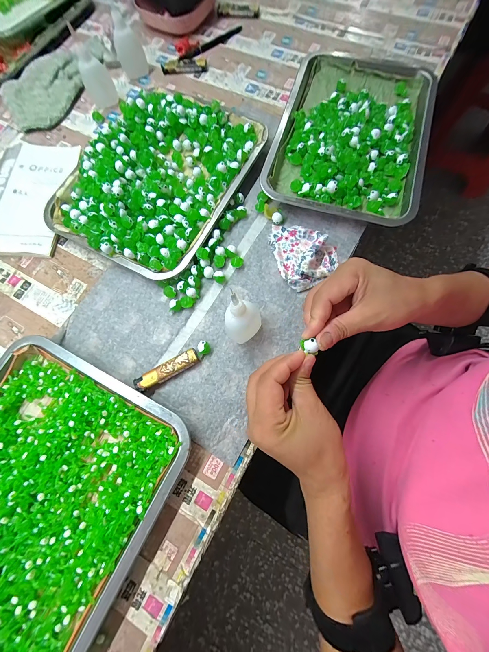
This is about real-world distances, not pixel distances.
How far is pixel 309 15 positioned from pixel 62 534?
820 millimetres

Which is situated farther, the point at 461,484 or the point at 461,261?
the point at 461,261

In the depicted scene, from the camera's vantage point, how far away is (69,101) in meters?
0.443

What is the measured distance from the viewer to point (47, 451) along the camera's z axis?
0.286 meters

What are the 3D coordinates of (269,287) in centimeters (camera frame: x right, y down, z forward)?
(3.2, -5.0, 34.0)

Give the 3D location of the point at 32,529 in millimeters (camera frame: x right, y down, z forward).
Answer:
(-221, 212, 269)

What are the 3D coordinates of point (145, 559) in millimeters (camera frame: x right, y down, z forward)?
(-103, 242, 267)

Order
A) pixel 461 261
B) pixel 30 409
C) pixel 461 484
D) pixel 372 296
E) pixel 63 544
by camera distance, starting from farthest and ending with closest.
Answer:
1. pixel 461 261
2. pixel 30 409
3. pixel 63 544
4. pixel 372 296
5. pixel 461 484

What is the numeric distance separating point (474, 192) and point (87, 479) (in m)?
1.432

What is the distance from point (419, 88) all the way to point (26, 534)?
0.759m

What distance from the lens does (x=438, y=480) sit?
0.621 feet

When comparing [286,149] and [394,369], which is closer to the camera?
[394,369]

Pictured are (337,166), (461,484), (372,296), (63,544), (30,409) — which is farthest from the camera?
(337,166)

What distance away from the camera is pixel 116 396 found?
11.61 inches

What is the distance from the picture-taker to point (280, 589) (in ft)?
2.661

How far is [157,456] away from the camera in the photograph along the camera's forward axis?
0.276m

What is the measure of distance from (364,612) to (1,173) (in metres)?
0.706

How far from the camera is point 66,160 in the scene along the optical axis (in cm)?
41.2

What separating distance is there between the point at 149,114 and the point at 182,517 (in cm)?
55.2

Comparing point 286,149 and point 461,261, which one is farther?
point 461,261

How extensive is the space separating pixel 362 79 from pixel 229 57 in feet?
0.759

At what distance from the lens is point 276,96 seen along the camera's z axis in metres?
0.420

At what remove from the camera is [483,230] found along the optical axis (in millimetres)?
1006
